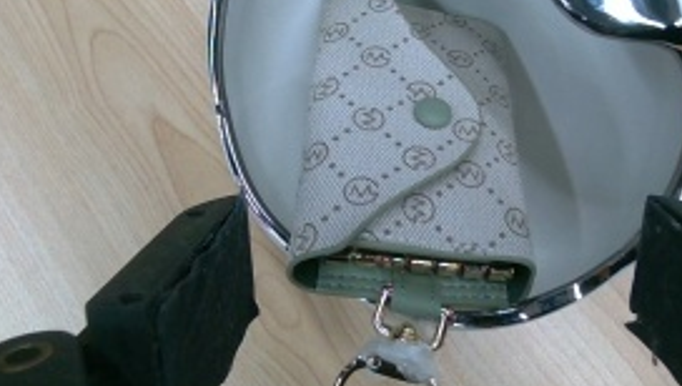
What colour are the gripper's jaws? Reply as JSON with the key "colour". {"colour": "black"}
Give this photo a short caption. Patterned key case in a chrome-rimmed container
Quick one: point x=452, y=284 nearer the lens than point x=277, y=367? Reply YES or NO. YES
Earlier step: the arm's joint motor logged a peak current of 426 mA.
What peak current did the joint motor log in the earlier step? The joint motor logged a peak current of 426 mA.
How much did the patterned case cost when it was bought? I can't tell its price from the photo.
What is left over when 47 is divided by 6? A remainder of 5
